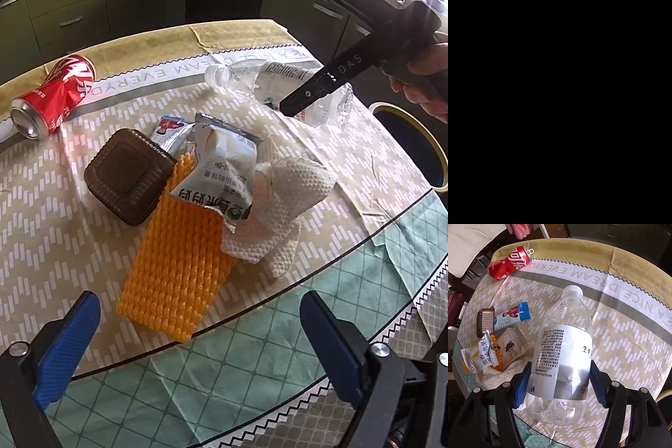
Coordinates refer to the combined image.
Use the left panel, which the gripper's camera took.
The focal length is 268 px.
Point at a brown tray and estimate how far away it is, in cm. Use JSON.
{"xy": [127, 175], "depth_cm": 19.6}
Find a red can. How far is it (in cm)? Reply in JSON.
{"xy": [55, 99], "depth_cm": 23.1}
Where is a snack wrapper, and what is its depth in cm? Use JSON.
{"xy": [219, 164], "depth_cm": 16.4}
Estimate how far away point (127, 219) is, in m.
0.20
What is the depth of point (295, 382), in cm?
16.8
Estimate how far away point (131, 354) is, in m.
0.17
